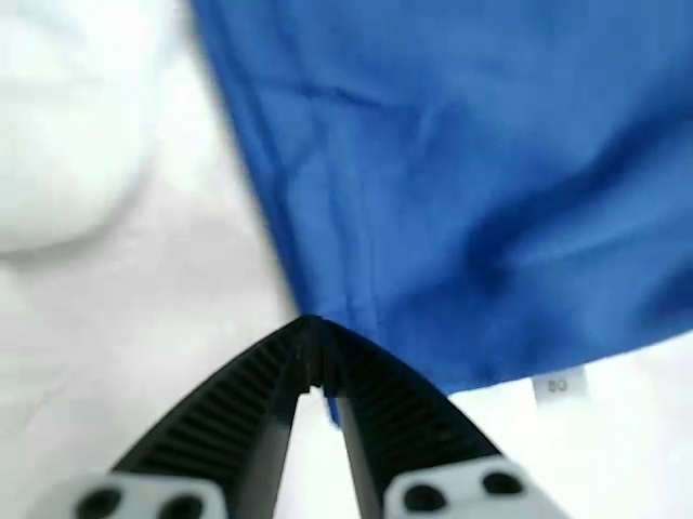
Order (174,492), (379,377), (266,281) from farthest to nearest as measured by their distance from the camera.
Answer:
(266,281), (379,377), (174,492)

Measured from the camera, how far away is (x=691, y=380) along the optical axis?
0.151m

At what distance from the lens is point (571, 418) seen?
0.520 ft

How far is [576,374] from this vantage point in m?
0.154

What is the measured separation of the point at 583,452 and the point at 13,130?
201mm

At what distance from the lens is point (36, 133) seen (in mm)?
141

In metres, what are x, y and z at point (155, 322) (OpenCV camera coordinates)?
(-0.062, 0.020, 0.159)

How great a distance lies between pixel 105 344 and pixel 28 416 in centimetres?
4.1

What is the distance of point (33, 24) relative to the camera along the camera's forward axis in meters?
0.133

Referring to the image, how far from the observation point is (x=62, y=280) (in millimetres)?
157

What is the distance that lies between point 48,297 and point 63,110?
59 mm

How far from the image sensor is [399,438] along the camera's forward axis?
0.088 meters

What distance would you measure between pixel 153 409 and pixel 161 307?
3.9 centimetres

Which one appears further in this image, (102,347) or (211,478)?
(102,347)

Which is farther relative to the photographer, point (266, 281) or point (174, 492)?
point (266, 281)

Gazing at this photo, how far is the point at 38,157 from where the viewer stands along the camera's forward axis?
0.469 feet

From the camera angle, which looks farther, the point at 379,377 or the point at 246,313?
the point at 246,313

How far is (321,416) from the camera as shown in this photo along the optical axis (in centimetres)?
16.6

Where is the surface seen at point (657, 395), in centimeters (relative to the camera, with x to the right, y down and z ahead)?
(9.8, 4.2, 15.3)

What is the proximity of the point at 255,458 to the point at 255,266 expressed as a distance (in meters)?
0.076

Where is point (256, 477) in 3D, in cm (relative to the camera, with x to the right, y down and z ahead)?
(-1.6, 3.8, 8.5)

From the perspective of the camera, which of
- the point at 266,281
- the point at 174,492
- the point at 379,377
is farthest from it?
the point at 266,281

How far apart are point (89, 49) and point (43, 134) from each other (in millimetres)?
28
